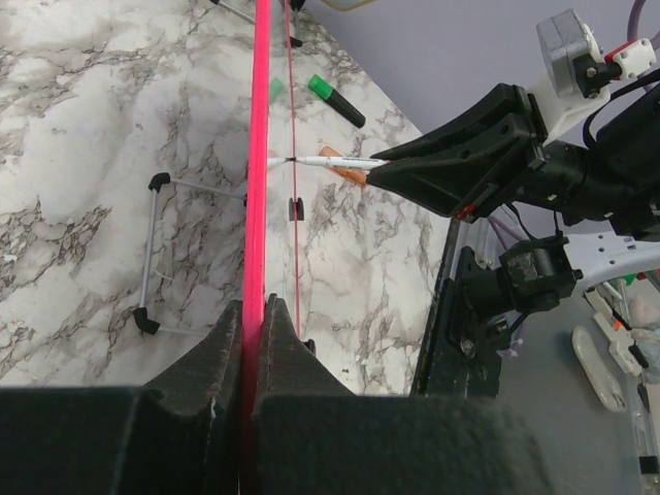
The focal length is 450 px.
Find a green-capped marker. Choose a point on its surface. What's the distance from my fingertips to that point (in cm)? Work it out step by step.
Where the fingertips would meet: pixel (255, 309), depth: about 14.9 cm
Green-capped marker: pixel (320, 87), depth: about 64.4 cm
Forward = object depth - fingertip depth = 64.4 - 14.9 = 49.5 cm
Right of the fingertips: about 6.9 cm
Down from the fingertips: about -25.8 cm
Total distance = sqrt(forward^2 + right^2 + down^2) = sqrt(49.5^2 + 6.9^2 + (-25.8)^2) = 56.2 cm
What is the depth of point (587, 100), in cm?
29.7
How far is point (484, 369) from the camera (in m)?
0.61
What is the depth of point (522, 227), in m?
0.88
